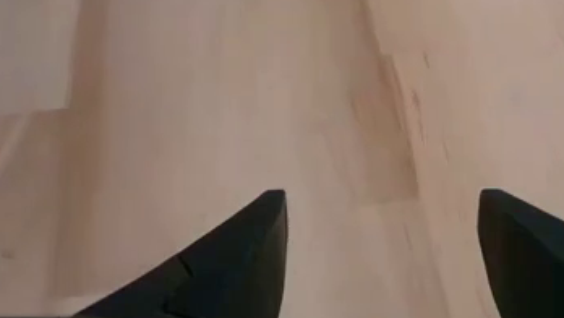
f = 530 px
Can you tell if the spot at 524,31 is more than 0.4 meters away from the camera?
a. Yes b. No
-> b
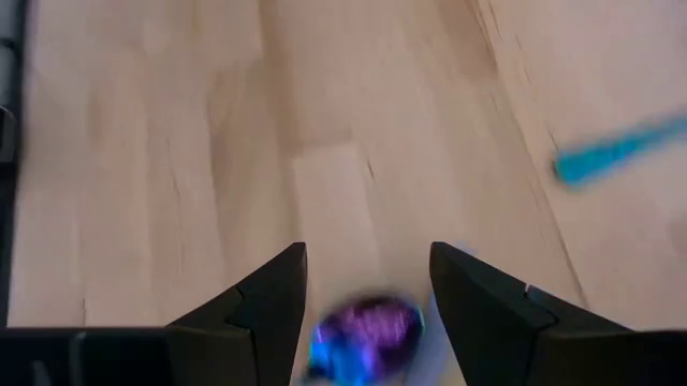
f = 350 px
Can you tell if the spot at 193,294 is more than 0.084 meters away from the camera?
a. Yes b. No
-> a
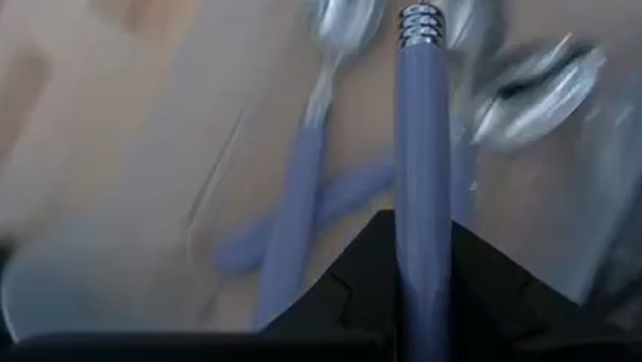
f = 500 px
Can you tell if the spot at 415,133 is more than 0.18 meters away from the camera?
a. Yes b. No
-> b
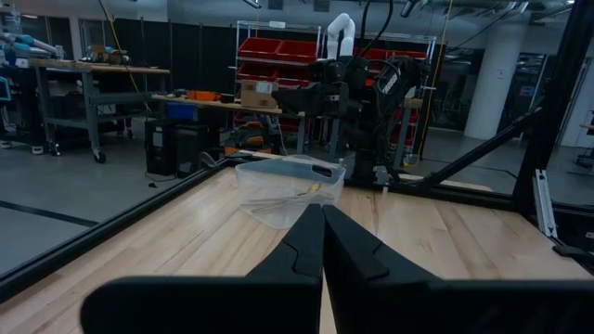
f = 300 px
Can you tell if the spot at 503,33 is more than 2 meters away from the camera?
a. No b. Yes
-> b
